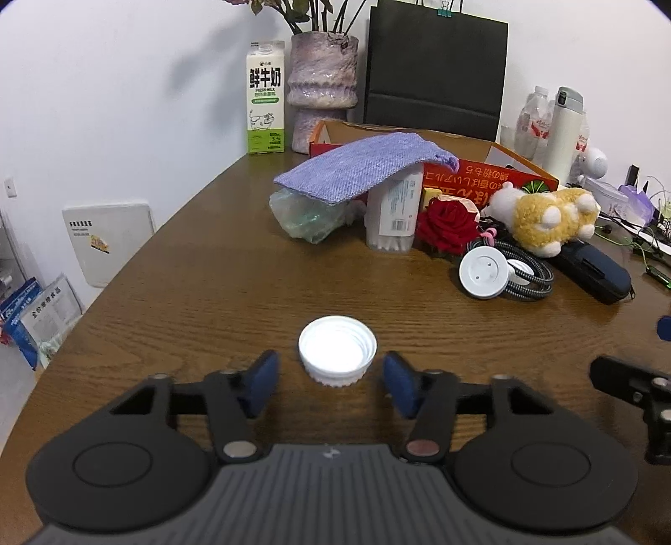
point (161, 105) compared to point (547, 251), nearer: point (547, 251)
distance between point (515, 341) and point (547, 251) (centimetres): 11.6
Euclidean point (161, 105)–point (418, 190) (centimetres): 71.3
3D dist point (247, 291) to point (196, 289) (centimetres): 4.1
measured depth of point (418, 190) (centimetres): 24.3
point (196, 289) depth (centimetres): 22.4
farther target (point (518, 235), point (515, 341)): point (518, 235)
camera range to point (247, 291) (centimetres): 22.5
